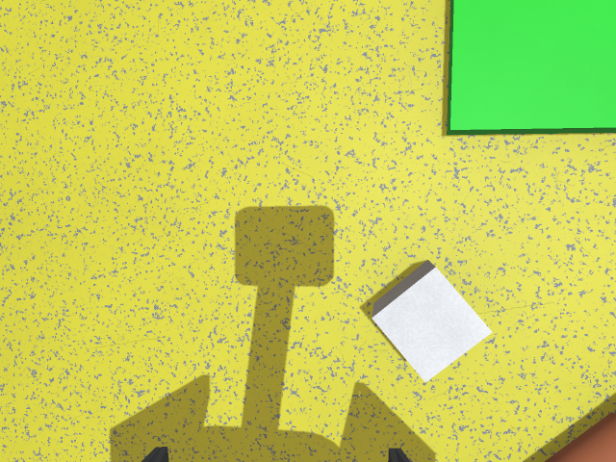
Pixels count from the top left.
* **sensor-to-cube @ (428, 320) distance:** 14.3 centimetres
* **sensor-to-spot at (178, 289) distance:** 18.8 centimetres
* **sensor-to-tile @ (531, 66) distance:** 15.2 centimetres
* **sensor-to-spot at (252, 231) distance:** 18.1 centimetres
* **sensor-to-spot at (48, 212) distance:** 19.8 centimetres
* **sensor-to-spot at (372, 420) distance:** 17.4 centimetres
